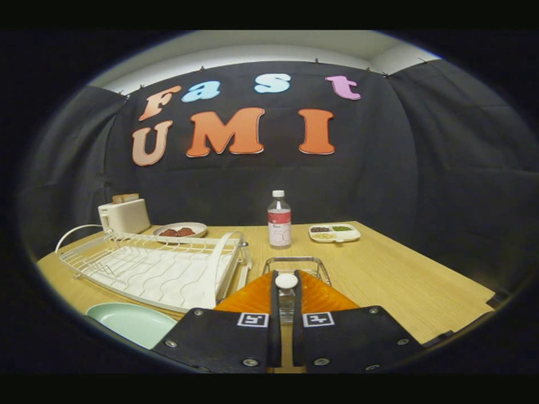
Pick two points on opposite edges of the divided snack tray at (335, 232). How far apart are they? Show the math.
True size ≈ 16.3 cm
Opposite edges: (309, 233), (360, 233)
Size in pixels = 360 − 309 = 51 px
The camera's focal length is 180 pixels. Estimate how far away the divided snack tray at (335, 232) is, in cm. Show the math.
Depth = focal length × true size ÷ size in pixels = 180 × 16.3 ÷ 51 = 57.5 cm
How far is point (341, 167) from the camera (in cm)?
71.9
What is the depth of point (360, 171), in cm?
72.0
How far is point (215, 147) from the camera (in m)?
0.706
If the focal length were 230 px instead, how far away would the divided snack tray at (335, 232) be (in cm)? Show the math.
Depth = focal length × true size ÷ size in pixels = 230 × 16.3 ÷ 51 = 73.5 cm
